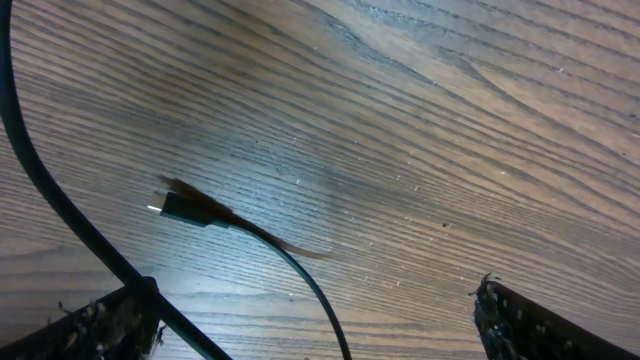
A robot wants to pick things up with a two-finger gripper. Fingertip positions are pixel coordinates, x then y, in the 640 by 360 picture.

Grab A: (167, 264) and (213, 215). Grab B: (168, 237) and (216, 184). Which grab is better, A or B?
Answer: B

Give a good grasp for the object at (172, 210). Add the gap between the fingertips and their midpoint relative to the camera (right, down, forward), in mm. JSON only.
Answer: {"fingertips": [[174, 230], [205, 189]], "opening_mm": 32, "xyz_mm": [-69, 16, 170]}

